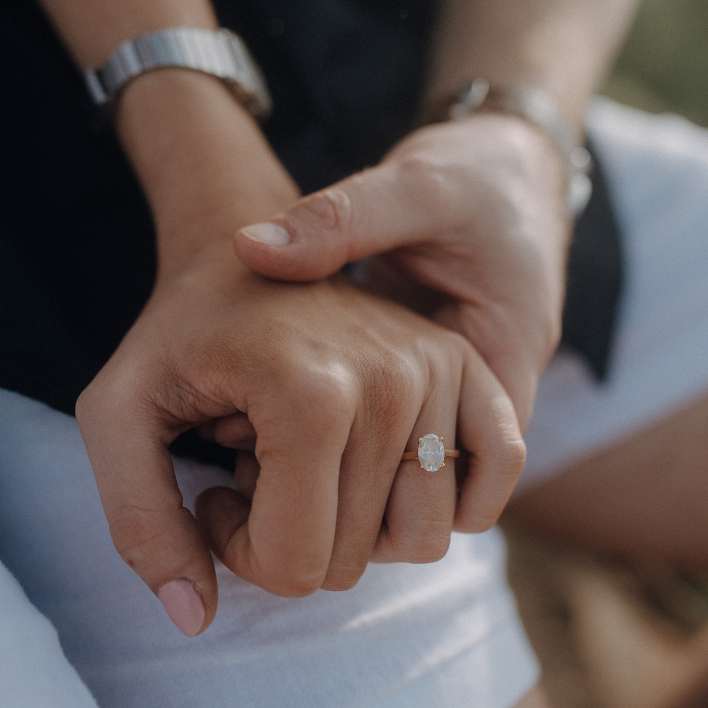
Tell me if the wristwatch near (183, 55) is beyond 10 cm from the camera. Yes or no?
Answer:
Yes
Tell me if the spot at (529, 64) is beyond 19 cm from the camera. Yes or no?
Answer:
Yes
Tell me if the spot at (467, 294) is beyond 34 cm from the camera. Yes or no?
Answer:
No
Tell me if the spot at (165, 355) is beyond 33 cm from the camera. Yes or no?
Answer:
No
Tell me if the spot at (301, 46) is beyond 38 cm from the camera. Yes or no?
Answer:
No
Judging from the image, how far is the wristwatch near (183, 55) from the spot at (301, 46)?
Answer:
2.4 in
